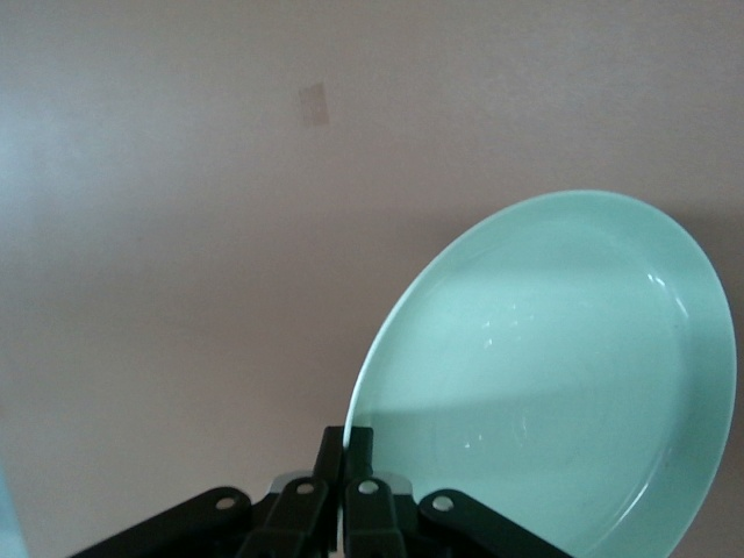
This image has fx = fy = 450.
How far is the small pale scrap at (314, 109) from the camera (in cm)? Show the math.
Actual span ≈ 2.8 cm
Endpoints: (311, 86), (316, 124)
Apparent span = √((316 - 311)² + (124 - 86)²) = 38 px
Depth = focal length · actual span / apparent span = 450 · 2.8 / 38 = 33.2 cm
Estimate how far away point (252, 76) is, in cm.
35.3
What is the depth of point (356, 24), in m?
0.31
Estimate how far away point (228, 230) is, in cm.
40.6
